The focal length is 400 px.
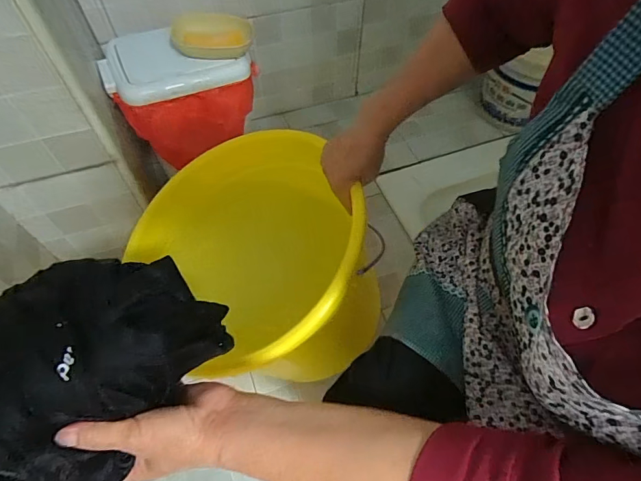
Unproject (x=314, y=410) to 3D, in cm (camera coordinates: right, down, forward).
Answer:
(-0.4, 13.0, 30.5)

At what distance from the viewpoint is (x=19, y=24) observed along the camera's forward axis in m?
0.49

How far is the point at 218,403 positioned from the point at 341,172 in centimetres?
30.6

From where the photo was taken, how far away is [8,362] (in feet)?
0.97

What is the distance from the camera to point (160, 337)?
1.054 ft

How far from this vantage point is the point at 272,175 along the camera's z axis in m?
0.68

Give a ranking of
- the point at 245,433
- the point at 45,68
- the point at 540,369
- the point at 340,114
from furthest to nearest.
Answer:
the point at 340,114, the point at 45,68, the point at 245,433, the point at 540,369

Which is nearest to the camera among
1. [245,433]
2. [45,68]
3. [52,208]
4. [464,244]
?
[245,433]

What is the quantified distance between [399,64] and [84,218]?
99.7 centimetres

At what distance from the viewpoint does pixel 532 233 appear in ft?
0.77

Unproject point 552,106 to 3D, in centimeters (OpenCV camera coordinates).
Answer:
(13.8, -7.9, 23.0)

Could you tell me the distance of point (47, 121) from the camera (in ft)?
1.99

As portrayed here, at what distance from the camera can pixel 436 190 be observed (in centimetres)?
114.1

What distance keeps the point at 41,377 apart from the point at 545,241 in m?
0.35

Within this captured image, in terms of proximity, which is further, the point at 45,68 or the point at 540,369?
the point at 45,68

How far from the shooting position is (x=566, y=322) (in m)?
0.22

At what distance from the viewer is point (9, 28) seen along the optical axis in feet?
1.62

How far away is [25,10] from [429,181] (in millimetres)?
935

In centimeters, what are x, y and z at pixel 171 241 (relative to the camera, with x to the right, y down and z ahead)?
(-24.6, 0.1, 66.9)

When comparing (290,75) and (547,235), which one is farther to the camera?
(290,75)

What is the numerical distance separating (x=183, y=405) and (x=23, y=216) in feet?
1.98

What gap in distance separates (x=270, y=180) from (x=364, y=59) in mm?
707

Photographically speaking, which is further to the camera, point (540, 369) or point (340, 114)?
point (340, 114)
